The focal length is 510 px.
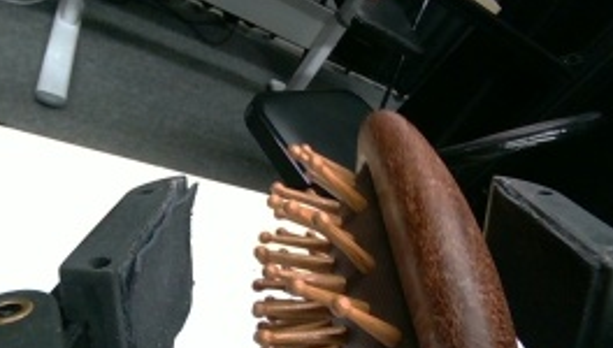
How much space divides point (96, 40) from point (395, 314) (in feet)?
5.421

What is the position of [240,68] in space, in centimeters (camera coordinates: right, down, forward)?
(-24.8, -39.3, 192.9)

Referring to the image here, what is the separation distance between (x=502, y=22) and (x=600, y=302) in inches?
46.13

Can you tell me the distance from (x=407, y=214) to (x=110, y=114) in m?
1.392

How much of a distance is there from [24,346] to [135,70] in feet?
5.241

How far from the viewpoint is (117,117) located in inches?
53.36

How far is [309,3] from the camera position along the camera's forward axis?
1.687 metres

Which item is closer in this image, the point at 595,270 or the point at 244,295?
the point at 595,270

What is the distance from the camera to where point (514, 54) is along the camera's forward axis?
46.42 inches

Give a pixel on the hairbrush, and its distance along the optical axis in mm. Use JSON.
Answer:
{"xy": [419, 307], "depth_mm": 61}

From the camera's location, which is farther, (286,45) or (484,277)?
(286,45)

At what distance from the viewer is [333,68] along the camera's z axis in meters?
2.372

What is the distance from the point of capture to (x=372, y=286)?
72 millimetres

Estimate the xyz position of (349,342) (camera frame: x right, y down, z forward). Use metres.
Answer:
(0.006, 0.025, 0.073)

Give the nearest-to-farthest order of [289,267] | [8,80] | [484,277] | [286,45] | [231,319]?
[484,277] < [289,267] < [231,319] < [8,80] < [286,45]

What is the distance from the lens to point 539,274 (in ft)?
0.279

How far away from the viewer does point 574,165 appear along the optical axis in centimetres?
130.7

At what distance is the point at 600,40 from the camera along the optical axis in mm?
1225
